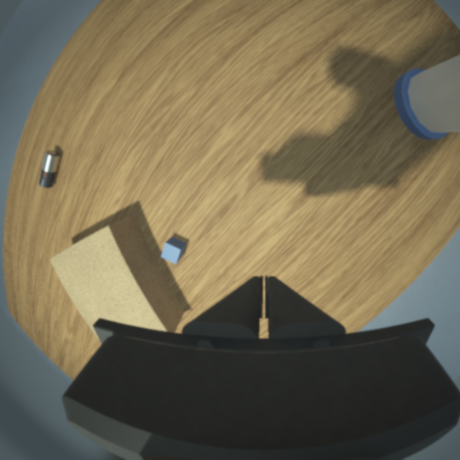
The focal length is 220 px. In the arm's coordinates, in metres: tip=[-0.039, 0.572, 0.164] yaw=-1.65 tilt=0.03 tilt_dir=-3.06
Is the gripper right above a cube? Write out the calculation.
Cube: at (173, 250)
Going straight down, the gripper lands at: (263, 223)
Error right in the picture ≈ -0.098 m
Error up in the picture ≈ -0.024 m
Picture right, in the arm's axes = (cos(yaw), sin(yaw)) = (cos(-1.65), sin(-1.65)) = (-0.079, -0.997)
Picture up, in the arm's axes = (-sin(yaw), cos(yaw)) = (0.997, -0.079)
Move = error right × picture right + error up × picture up = -0.098 × (-0.079, -0.997) + (-0.024) × (0.997, -0.079) = (-0.016, 0.100) m
New position = tip + move = (-0.039, 0.572) + (-0.016, 0.100) = (-0.055, 0.672) m
Distance to move = √((-0.016)² + 0.100²) = 0.101 m
Lined up (within 0.02 m)? 0.101 ≥ 0.02, so no
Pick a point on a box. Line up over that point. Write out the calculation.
Box: at (117, 278)
Going straight down, the gripper lands at: (263, 223)
Error right in the picture ≈ -0.159 m
Error up in the picture ≈ -0.046 m
Picture right, in the arm's axes = (cos(yaw), sin(yaw)) = (cos(-1.65), sin(-1.65)) = (-0.079, -0.997)
Picture up, in the arm's axes = (-sin(yaw), cos(yaw)) = (0.997, -0.079)
Move = error right × picture right + error up × picture up = -0.159 × (-0.079, -0.997) + (-0.046) × (0.997, -0.079) = (-0.033, 0.162) m
New position = tip + move = (-0.039, 0.572) + (-0.033, 0.162) = (-0.072, 0.734) m
Distance to move = √((-0.033)² + 0.162²) = 0.165 m
Already lined up (within 0.02 m)? 0.165 ≥ 0.02, so no
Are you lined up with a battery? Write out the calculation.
Battery: at (49, 169)
Going straight down, the gripper lands at: (263, 223)
Error right in the picture ≈ -0.295 m
Error up in the picture ≈ 0.090 m
Picture right, in the arm's axes = (cos(yaw), sin(yaw)) = (cos(-1.65), sin(-1.65)) = (-0.079, -0.997)
Picture up, in the arm's axes = (-sin(yaw), cos(yaw)) = (0.997, -0.079)
Move = error right × picture right + error up × picture up = -0.295 × (-0.079, -0.997) + 0.090 × (0.997, -0.079) = (0.113, 0.287) m
New position = tip + move = (-0.039, 0.572) + (0.113, 0.287) = (0.074, 0.859) m
Distance to move = √(0.113² + 0.287²) = 0.308 m
Lined up (within 0.02 m)? 0.308 ≥ 0.02, so no
